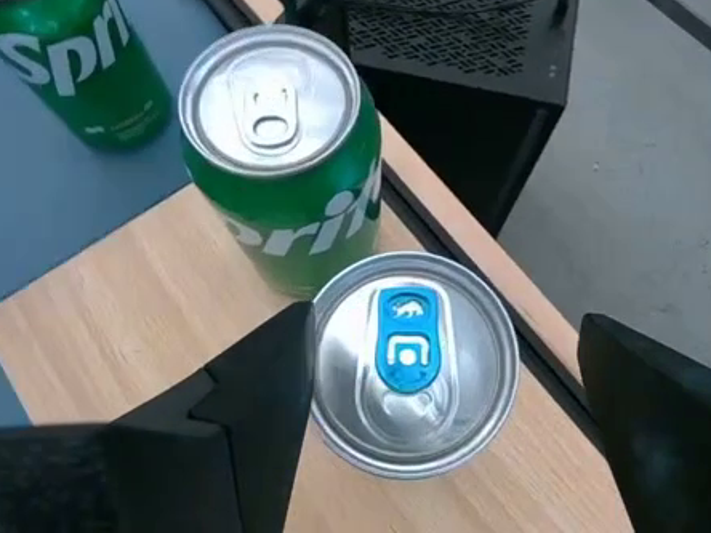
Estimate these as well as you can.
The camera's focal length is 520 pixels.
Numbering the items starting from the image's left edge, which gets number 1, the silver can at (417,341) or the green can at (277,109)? the green can
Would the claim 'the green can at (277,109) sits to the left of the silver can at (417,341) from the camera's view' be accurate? yes
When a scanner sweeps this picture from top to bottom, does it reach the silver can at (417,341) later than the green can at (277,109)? yes
